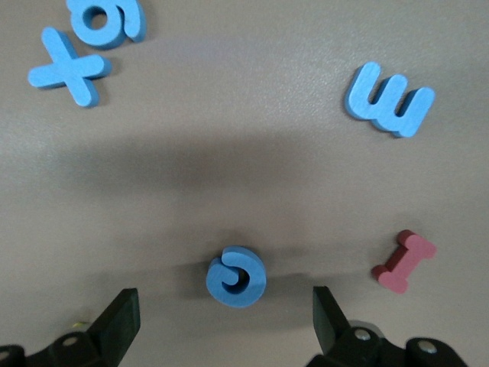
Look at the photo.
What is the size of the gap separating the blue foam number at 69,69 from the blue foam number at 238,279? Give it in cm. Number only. 9.8
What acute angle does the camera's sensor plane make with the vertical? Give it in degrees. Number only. 79
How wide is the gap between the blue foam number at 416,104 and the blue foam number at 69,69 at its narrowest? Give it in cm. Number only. 11.5
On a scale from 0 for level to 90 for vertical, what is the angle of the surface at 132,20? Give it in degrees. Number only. 2
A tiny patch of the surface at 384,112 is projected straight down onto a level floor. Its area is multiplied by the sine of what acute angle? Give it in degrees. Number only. 89
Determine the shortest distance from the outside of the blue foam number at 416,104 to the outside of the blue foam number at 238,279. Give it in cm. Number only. 8.5
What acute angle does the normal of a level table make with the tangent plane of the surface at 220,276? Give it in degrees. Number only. 85
